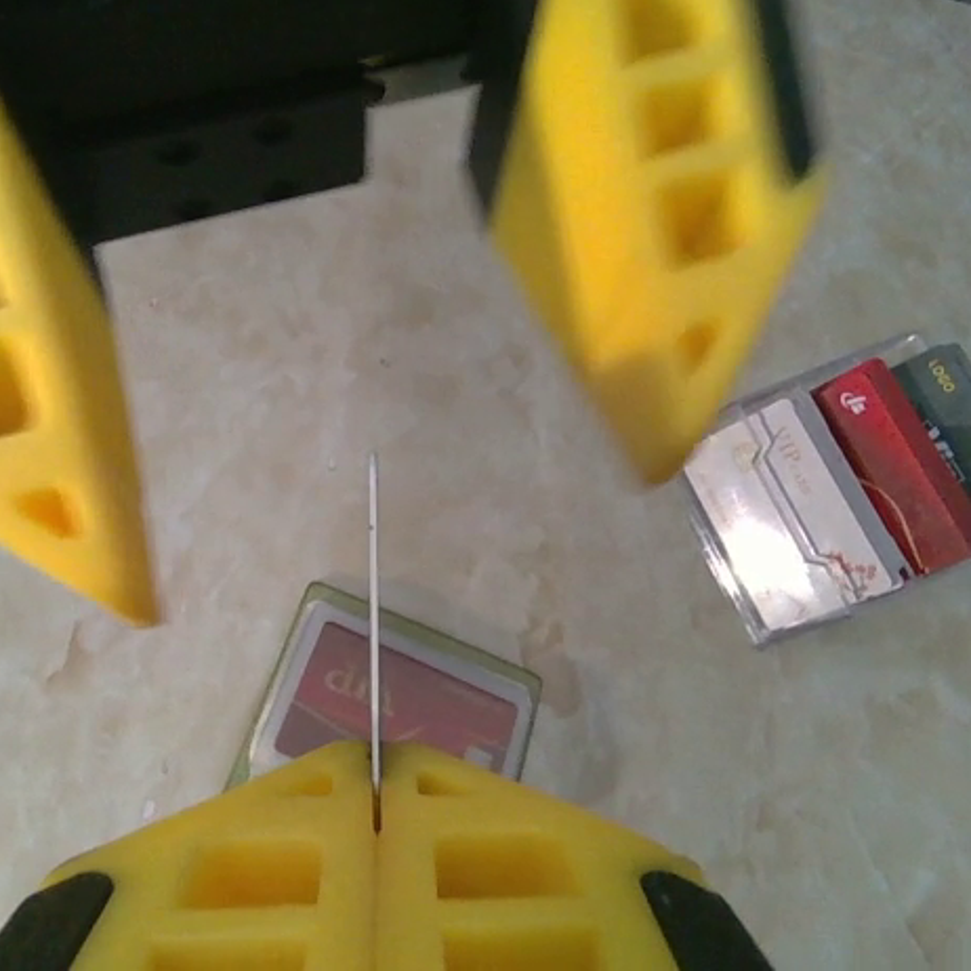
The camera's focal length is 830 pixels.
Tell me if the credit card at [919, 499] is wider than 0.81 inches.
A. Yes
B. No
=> A
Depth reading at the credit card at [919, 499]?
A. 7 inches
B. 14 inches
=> B
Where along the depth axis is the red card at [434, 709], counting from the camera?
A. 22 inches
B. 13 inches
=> B
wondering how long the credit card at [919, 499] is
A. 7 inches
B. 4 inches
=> B
